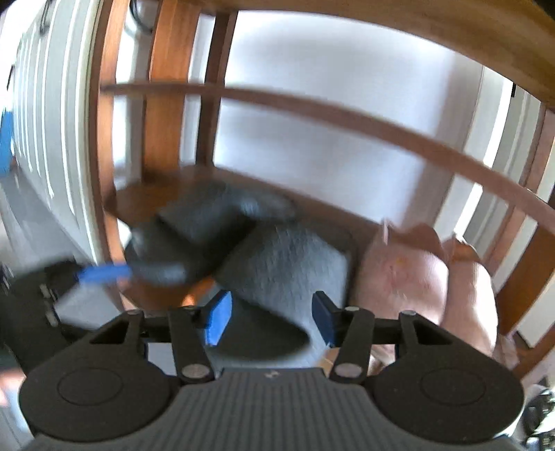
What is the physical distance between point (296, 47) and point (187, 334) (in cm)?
63.4

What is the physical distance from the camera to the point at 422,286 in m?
0.242

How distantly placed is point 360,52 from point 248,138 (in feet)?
1.178

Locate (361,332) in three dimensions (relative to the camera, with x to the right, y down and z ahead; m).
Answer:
(0.026, 0.031, 0.074)

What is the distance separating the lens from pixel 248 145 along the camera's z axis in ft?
2.147

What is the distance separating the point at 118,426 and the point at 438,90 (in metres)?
0.639

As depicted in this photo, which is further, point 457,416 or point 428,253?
point 428,253

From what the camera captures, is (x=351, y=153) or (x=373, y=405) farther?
(x=351, y=153)

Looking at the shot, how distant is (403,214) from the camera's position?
1.861ft

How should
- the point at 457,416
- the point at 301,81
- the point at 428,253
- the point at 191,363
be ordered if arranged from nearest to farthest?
the point at 457,416 → the point at 191,363 → the point at 428,253 → the point at 301,81

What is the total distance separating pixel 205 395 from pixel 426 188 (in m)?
0.604

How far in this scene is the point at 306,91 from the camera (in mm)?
541

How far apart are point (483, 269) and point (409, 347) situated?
0.992 ft

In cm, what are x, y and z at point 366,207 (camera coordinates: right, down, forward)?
(21.2, -6.1, 59.9)

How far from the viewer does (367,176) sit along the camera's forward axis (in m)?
0.567

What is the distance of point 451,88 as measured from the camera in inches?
15.73

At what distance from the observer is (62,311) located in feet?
1.320

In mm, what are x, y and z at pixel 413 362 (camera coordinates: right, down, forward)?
(36, 34, 56)

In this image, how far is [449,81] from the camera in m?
0.392

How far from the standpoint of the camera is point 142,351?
0.205 feet

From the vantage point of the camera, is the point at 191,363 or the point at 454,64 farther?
the point at 454,64

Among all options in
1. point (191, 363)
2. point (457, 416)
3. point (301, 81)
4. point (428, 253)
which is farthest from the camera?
point (301, 81)

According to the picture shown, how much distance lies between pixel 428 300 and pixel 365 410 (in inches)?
9.44
